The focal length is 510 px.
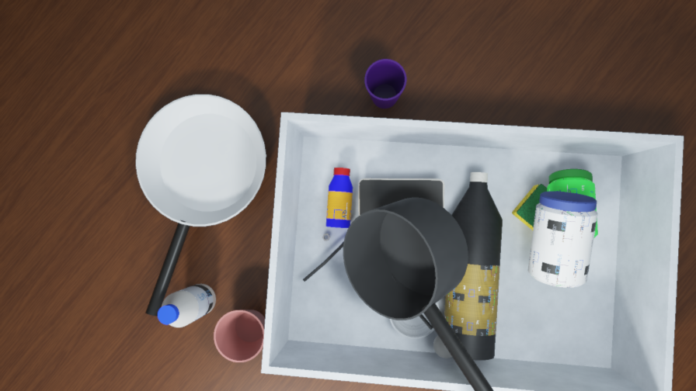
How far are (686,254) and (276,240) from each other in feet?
2.38

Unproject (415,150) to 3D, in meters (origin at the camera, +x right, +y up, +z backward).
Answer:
(0.125, 0.084, -0.939)

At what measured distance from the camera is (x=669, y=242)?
74.7 cm

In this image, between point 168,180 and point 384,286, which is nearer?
point 384,286

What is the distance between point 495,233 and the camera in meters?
0.84

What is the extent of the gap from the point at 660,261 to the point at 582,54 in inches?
15.59

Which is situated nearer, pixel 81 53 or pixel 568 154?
pixel 568 154

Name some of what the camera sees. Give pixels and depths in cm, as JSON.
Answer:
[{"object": "pot", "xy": [411, 268], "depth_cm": 83.5}, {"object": "jar", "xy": [562, 238], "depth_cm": 73.3}, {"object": "cup", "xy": [385, 82], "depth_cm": 93.8}, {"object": "pan", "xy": [198, 169], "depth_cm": 96.1}]

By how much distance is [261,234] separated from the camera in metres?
0.95

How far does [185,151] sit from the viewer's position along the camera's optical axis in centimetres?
96.4

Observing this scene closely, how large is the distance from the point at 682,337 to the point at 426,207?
21.54 inches

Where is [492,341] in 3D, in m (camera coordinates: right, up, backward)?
(0.239, -0.243, -0.845)

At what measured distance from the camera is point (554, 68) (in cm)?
93.3

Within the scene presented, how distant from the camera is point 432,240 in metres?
0.70

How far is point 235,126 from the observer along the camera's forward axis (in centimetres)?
96.0

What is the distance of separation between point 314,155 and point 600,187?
52.2 cm

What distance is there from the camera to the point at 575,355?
90.6 cm

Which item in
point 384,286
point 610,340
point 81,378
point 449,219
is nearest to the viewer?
point 449,219
